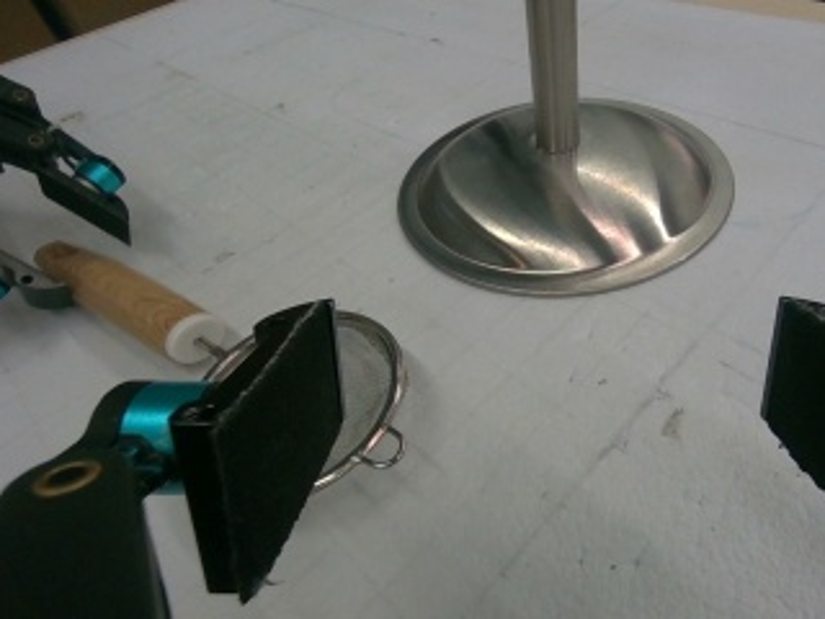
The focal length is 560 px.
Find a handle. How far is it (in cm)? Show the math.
Pixel: (117, 292)
Endpoints: (114, 322), (143, 273)
Size in pixels = √((143 − 114)² + (322 − 273)²) = 57 px
Physical size ≈ 2.1 cm
Distance = focal length × physical size ÷ size in pixels = 560 × 2.1 ÷ 57 = 20.6 cm
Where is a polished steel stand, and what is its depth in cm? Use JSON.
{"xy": [568, 194], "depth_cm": 23.0}
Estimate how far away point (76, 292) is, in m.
0.222
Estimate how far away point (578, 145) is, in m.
0.246
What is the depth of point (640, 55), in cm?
33.1
